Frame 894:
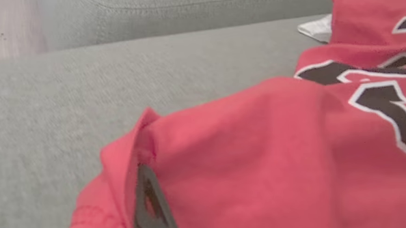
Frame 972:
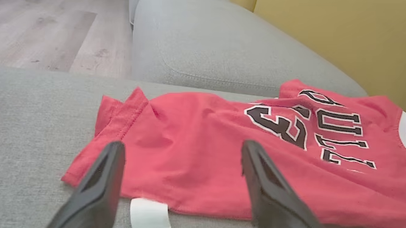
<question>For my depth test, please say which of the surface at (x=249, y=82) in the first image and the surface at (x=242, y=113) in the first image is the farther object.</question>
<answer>Probably the surface at (x=249, y=82) in the first image.</answer>
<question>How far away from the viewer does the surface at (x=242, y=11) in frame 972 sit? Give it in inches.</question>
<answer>Close to 52.2 inches.</answer>
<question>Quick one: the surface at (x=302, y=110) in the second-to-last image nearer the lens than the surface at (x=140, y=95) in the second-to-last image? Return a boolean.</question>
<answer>True</answer>
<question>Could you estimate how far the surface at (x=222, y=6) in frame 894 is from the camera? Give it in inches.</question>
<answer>18.0 inches from the camera.</answer>
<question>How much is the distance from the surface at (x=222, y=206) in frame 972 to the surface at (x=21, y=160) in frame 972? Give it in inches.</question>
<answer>Close to 6.2 inches.</answer>
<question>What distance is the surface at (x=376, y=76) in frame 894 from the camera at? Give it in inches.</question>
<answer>Depth: 8.0 inches.</answer>
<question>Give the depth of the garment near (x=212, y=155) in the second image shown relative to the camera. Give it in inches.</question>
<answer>The depth is 10.0 inches.</answer>
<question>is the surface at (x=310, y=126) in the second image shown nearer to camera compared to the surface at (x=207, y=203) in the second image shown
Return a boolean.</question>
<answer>False</answer>
